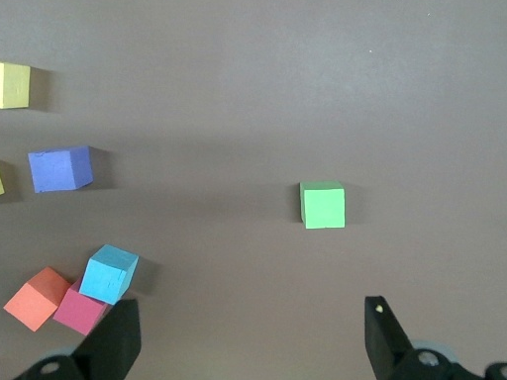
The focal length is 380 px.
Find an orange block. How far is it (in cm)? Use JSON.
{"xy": [37, 300], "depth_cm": 58.9}
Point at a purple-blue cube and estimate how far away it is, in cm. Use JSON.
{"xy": [59, 168], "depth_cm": 55.2}
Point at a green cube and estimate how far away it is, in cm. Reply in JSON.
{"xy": [321, 196], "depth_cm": 56.3}
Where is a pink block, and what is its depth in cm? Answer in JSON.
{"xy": [79, 312], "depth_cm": 59.5}
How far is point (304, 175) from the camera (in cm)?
61.8
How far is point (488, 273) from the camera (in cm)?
64.7
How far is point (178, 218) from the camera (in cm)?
62.9
